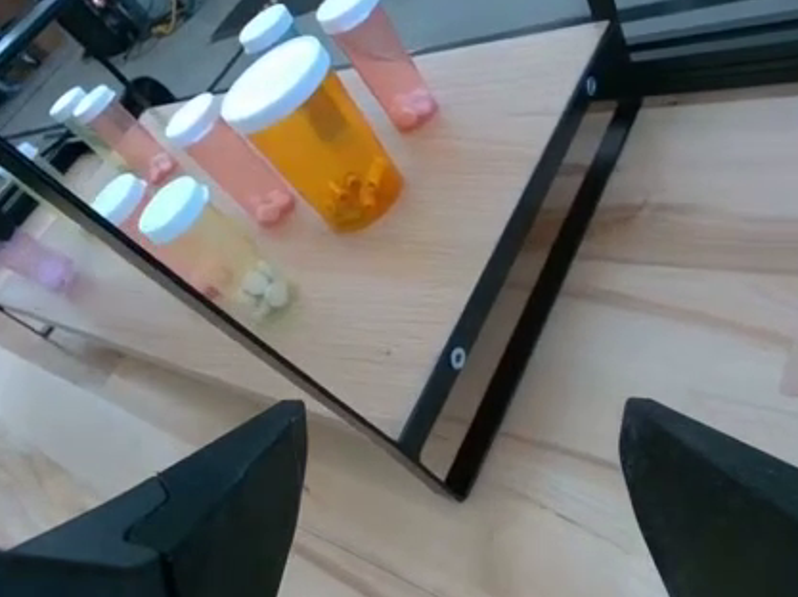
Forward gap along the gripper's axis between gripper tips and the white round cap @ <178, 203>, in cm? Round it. about 10cm
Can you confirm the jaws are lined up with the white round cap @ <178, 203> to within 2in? no
